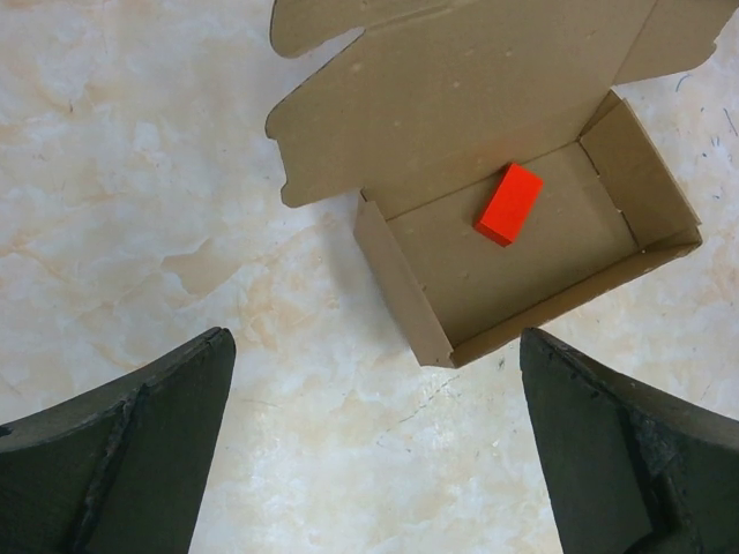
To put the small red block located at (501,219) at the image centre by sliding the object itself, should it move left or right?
Left.

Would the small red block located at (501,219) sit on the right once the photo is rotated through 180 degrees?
No.

